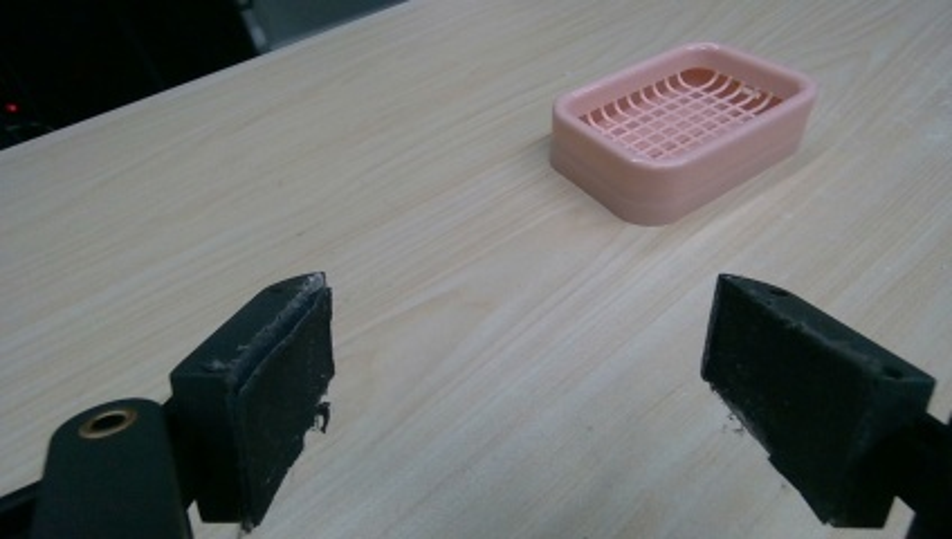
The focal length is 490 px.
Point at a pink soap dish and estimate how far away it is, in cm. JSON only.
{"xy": [676, 129], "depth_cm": 26.4}
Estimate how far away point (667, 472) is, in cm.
16.1
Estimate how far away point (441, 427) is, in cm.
18.0
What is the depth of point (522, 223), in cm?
24.8
